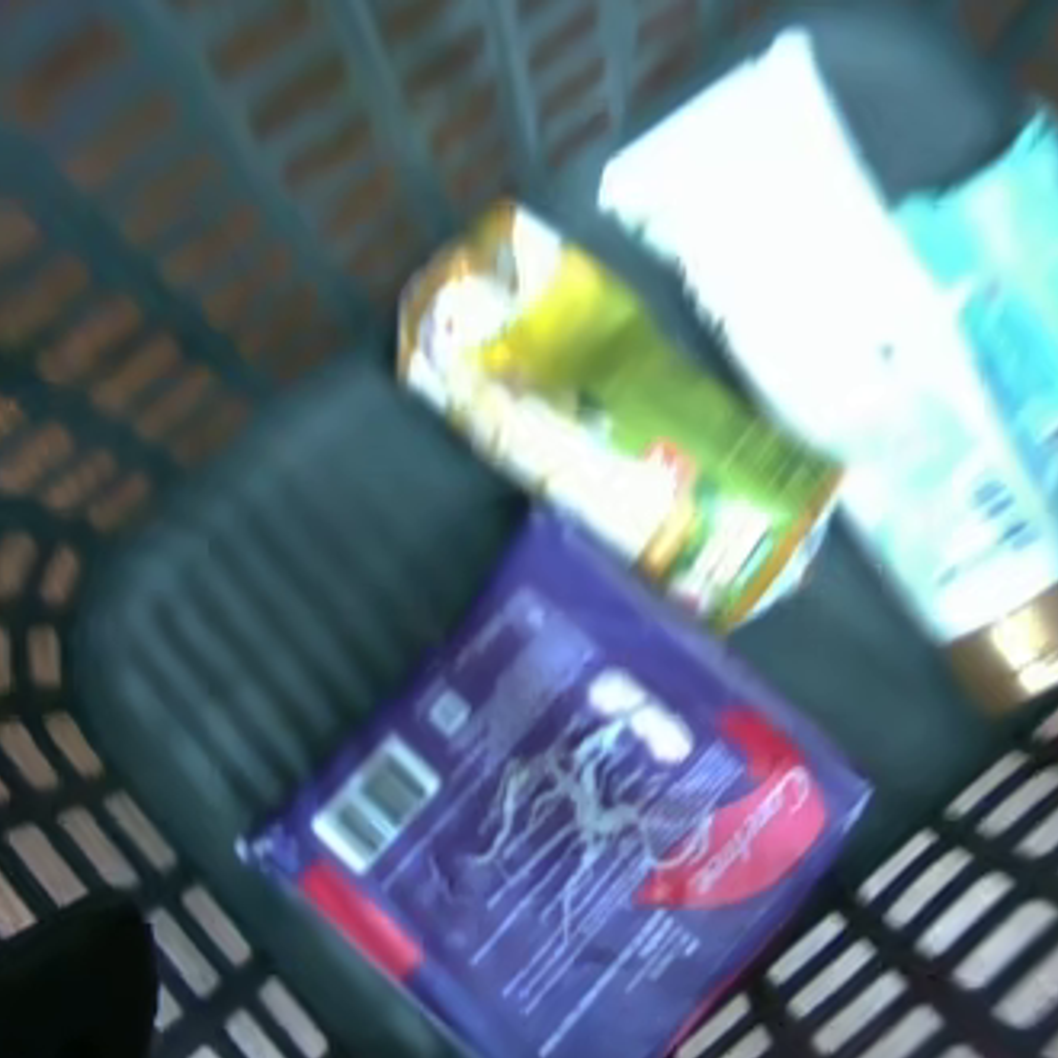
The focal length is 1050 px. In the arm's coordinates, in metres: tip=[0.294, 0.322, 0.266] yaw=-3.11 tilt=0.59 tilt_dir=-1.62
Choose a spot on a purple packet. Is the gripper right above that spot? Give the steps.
Purple packet: pixel (565, 835)
Spot straight below the gripper: (588, 800)
Gap right in the picture ≈ -0.005 m
Gap up in the picture ≈ -0.009 m
Picture right, in the arm's axes = (cos(yaw), sin(yaw)) = (cos(-3.11), sin(-3.11)) = (-1.000, -0.032)
Picture up, in the arm's axes = (-sin(yaw), cos(yaw)) = (0.032, -1.000)
Move = gap right * picture right + gap up * picture up = -0.005 * (-1.000, -0.032) + (-0.009) * (0.032, -1.000) = (0.005, 0.009) m
Goal = tip + move = (0.294, 0.322) + (0.005, 0.009) = (0.299, 0.331) m
Length of the move = sqrt(0.005^2 + 0.009^2) = 0.010 m
Lined up (within 0.02 m)? 0.010 < 0.02, so yes
